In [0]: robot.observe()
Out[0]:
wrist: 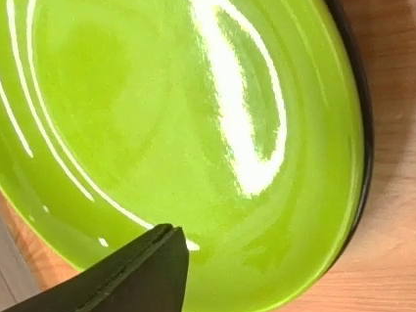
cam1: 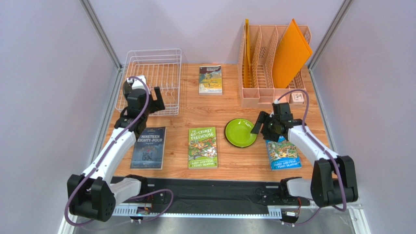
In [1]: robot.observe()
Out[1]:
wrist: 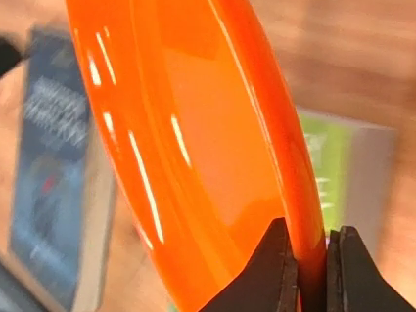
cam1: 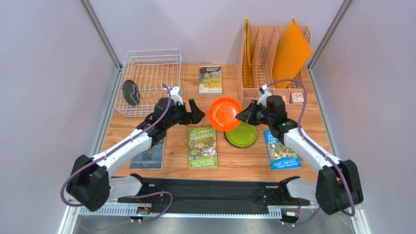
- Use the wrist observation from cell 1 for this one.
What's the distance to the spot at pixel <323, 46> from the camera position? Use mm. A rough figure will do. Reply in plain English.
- It's 338 mm away.
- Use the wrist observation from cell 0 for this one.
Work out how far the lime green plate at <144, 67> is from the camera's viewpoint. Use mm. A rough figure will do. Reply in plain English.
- Estimated at 204 mm.
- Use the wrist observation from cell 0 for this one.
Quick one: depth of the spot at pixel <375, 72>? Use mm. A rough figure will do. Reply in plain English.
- Somewhere near 174 mm.
